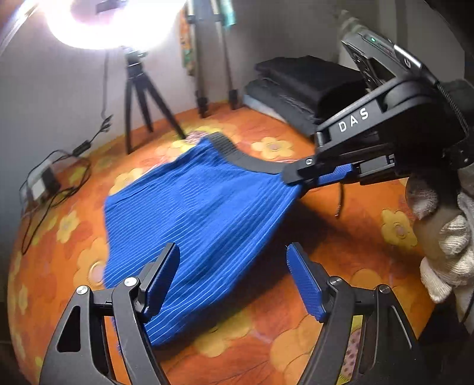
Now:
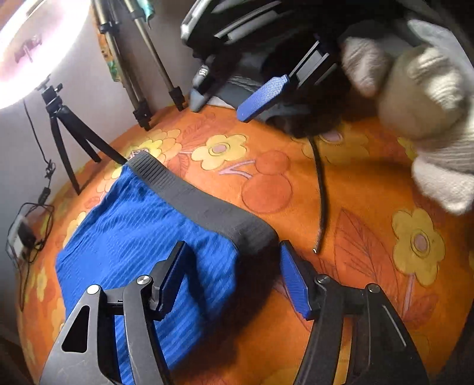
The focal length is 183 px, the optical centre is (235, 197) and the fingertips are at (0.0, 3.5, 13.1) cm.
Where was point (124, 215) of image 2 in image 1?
[198, 174]
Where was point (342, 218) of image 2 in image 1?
[352, 204]
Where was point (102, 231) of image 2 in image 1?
[173, 182]
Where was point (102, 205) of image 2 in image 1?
[175, 163]
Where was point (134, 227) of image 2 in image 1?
[209, 184]
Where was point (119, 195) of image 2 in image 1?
[193, 158]
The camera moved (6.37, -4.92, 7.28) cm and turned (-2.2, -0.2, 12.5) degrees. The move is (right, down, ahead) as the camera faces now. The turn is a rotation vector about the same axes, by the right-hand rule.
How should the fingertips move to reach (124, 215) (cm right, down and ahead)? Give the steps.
Match in image 1: (198, 174)
Lens distortion: too large to triangulate
Depth by eye ≈ 16.7 cm
Right of the camera ≈ -11.7 cm
Down from the camera ≈ 1.9 cm
Offset = (right, down, depth) − fingertips = (-11.7, 1.9, 16.7) − (0.0, 3.5, 13.1) = (-11.7, -1.6, 3.6) cm
Would closing now pinch that exact spot? no
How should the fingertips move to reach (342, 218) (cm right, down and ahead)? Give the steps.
Match in image 1: (352, 204)
Lens distortion: too large to triangulate
Depth by eye ≈ 12.8 cm
Right of the camera ≈ 8.6 cm
Down from the camera ≈ 1.7 cm
Offset = (right, down, depth) − fingertips = (8.6, 1.7, 12.8) − (0.0, 3.5, 13.1) = (8.6, -1.8, -0.3) cm
Would closing now pinch that exact spot? no
